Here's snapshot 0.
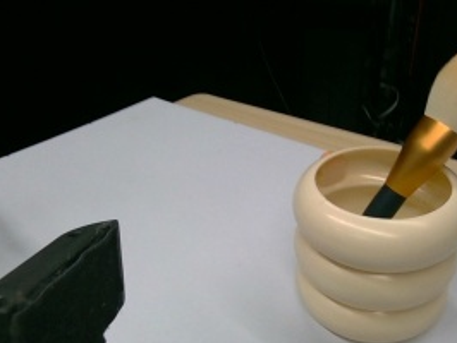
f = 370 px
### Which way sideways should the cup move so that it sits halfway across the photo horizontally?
Left

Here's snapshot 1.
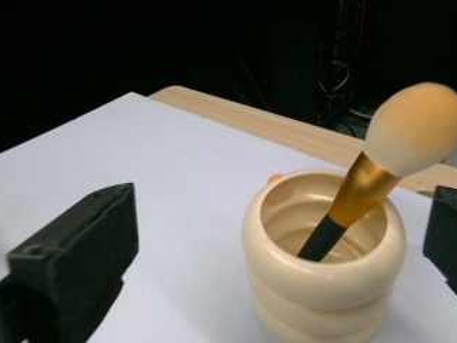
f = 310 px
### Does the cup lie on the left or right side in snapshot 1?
Right

